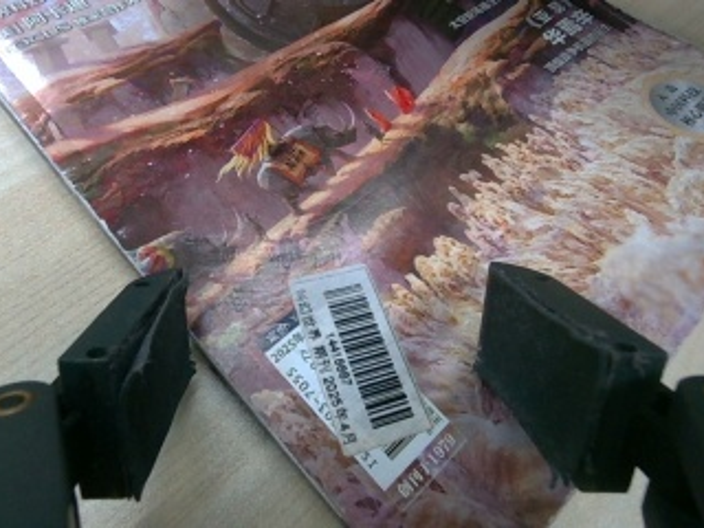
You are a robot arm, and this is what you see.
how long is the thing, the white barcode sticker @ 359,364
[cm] 4 cm
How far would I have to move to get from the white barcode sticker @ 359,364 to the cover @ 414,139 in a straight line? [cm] 7 cm
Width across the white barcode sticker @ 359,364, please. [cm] 2 cm
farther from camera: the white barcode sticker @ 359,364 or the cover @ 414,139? the cover
